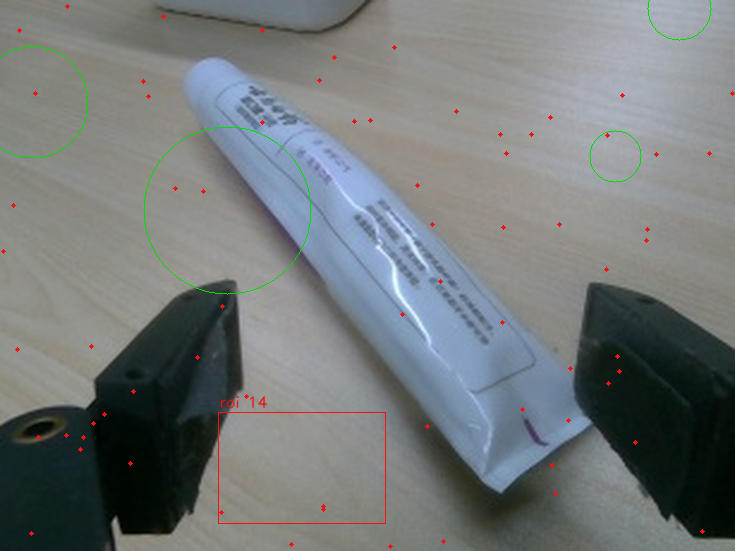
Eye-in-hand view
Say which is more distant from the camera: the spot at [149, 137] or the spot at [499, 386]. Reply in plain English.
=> I'd go with the spot at [149, 137].
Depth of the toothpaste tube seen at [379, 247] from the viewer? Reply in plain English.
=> Its depth is about 5.4 inches.
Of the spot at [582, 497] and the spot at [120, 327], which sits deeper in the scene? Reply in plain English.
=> The spot at [120, 327] is farther.
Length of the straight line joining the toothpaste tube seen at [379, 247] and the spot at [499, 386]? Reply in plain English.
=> 1.8 inches or so.
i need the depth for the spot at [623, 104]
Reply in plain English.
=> Its depth is about 8.0 inches.
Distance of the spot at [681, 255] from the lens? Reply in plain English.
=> About 6.3 inches from the camera.
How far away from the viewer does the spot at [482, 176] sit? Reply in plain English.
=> Close to 7.5 inches.
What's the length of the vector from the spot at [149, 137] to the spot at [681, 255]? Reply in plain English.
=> ~8.5 inches
